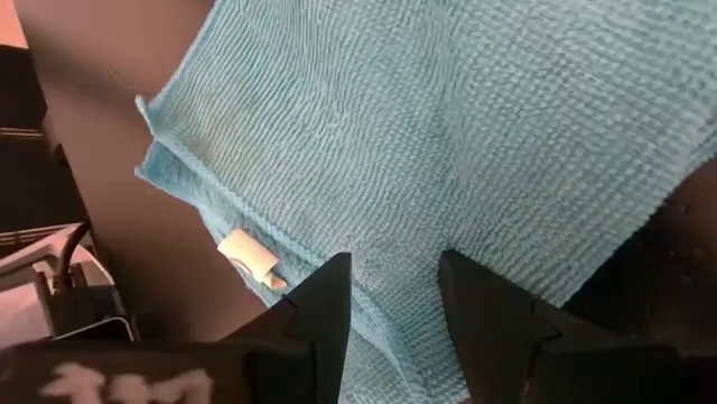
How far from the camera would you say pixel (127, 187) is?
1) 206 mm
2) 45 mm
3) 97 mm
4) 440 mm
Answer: 1
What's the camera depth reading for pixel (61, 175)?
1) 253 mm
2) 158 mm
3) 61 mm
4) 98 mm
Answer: 1
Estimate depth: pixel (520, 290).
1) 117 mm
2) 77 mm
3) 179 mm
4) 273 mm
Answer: 2
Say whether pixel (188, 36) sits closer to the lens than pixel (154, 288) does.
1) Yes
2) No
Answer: 1
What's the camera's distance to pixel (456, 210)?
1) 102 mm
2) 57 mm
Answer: 1
